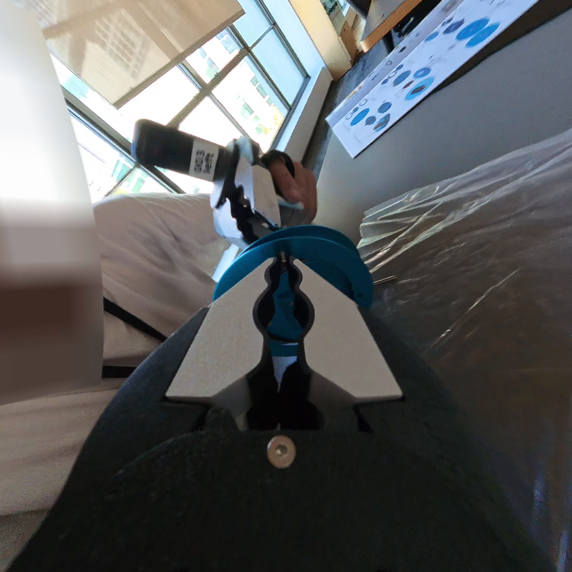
As for the point at (454, 84) and the point at (427, 542), the farther away is the point at (454, 84).
Comparing how far the point at (277, 143) and the point at (113, 160) are from the camera, the nearer is the point at (113, 160).
The picture puts the point at (288, 290) at a depth of 6.5 in.
The distance from the camera to the point at (210, 151) is 10.3 in.
The camera is separated from the point at (394, 196) by 10.5 in.
The estimated distance from the point at (277, 143) to the point at (210, 151) is 122.4 in.
